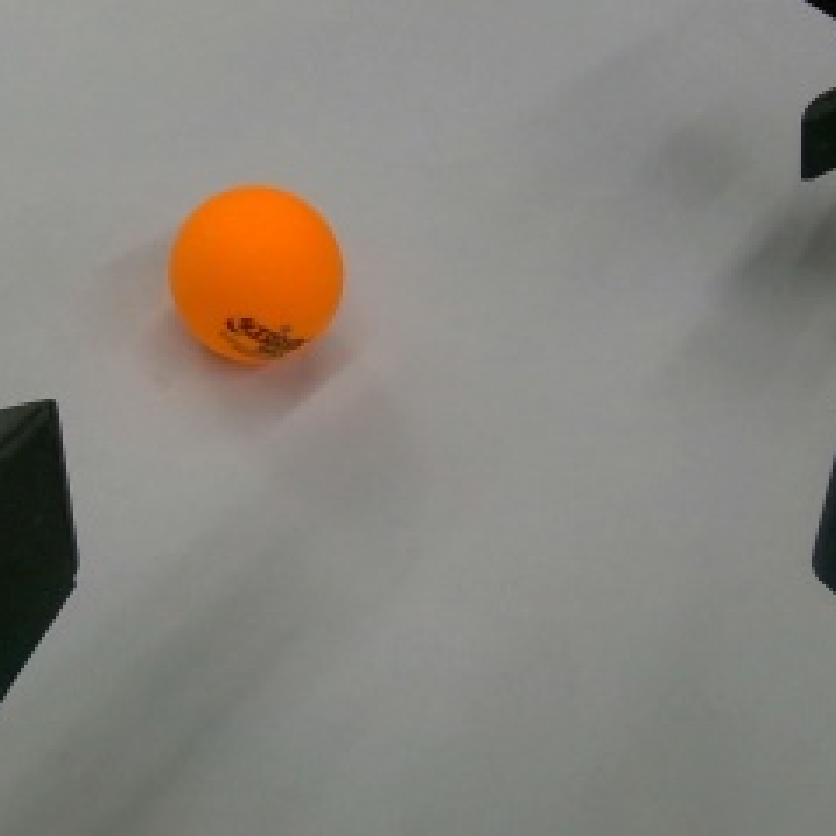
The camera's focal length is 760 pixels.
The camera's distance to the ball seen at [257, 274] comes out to 0.161 metres.
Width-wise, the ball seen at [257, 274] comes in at 0.039 metres.
